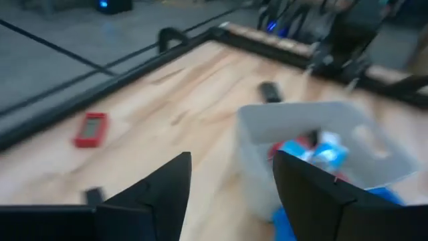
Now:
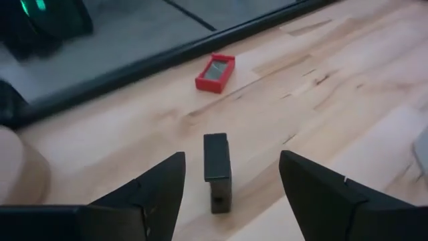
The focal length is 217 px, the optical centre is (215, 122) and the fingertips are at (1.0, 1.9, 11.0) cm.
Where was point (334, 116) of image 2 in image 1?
[186, 146]
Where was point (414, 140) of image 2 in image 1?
[233, 152]
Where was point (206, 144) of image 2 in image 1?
[86, 199]
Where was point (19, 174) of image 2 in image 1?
out of view
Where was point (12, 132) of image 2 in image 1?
out of view
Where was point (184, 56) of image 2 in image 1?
[57, 117]
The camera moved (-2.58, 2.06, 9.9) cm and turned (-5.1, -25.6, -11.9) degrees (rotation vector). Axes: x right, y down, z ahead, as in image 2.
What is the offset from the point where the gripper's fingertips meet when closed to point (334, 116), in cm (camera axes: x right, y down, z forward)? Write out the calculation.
Match in image 1: (186, 146)
Lens distortion: small
With the camera's turn undone = (186, 146) rotated by (5.1, 25.6, 11.9) degrees = (282, 131)
Disparity in x = 282 − 334 = -52 px
Pixels from centre = 282 − 215 = 67 px
Depth = (focal length × move right − pixels from centre × move ahead) / disparity = (217 × (-2.58) − 67 × 9.9) / (-52) = (-559.86 − 663.3) / (-52) = -1223.16 / (-52) = 23.5 cm
Right of the camera = (x − centre x) × depth / focal length = (334 − 215) × 23.5 / 217 = 12.9 cm
Down from the camera = (y − centre y) × depth / focal length = (116 − 122) × 23.5 / 217 = -0.6 cm
Offset = (right, down, depth) − fingertips = (12.9, -0.6, 23.5) − (1.0, 1.9, 11.0) = (11.9, -2.5, 12.5) cm
Between the fingers? no
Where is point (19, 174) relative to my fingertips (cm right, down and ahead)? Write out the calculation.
Match in image 1: out of view, so can't triangulate
Depth by eye ≈ 17.5 cm
Right of the camera ≈ -16.0 cm
Down from the camera ≈ 4.2 cm
Offset = (right, down, depth) − fingertips = (-16.0, 4.2, 17.5) − (1.0, 1.9, 11.0) = (-17.0, 2.3, 6.5) cm
Between the fingers? no
